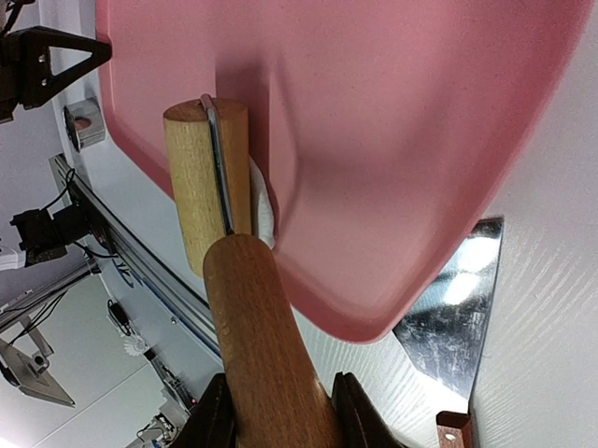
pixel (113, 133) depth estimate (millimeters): 272
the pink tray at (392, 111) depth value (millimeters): 105
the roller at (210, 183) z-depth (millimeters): 140
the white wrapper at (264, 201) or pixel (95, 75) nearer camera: white wrapper at (264, 201)
